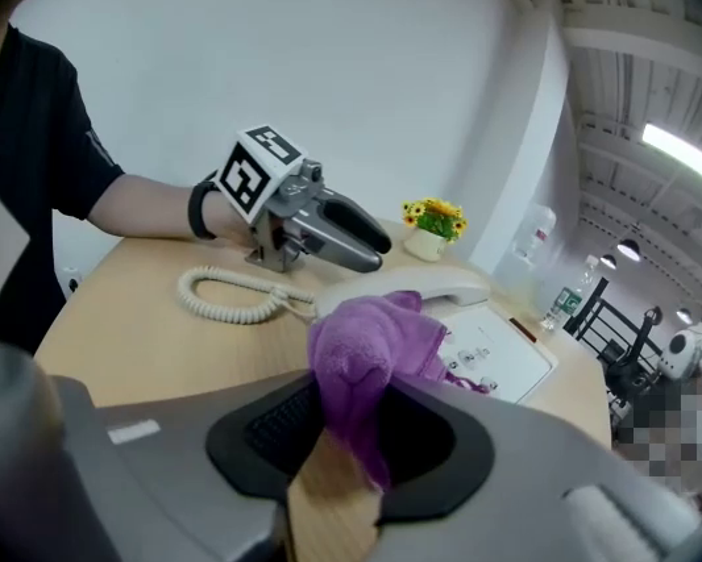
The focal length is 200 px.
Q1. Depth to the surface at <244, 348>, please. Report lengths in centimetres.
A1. Approximately 14.7 cm.

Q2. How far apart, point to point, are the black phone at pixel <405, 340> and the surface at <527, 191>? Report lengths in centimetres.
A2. Not visible.

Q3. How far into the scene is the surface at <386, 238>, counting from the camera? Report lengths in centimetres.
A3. Approximately 23.3 cm.

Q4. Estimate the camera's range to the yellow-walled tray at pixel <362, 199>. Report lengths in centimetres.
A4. Can't see any yellow-walled tray.

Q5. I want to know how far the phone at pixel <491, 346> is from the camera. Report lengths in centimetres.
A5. Approximately 15.6 cm.

